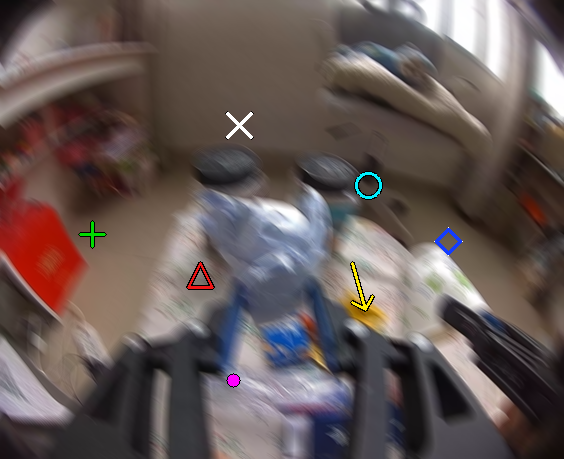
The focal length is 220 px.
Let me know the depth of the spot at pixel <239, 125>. Roughly 1065 mm.
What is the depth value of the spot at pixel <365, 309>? Roughly 296 mm.
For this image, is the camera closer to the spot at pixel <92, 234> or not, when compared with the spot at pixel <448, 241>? Yep.
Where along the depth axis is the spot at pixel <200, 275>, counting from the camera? Roughly 336 mm.
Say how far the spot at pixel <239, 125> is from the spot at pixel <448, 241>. Roughly 1292 mm.
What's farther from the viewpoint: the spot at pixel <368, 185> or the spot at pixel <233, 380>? The spot at pixel <368, 185>.
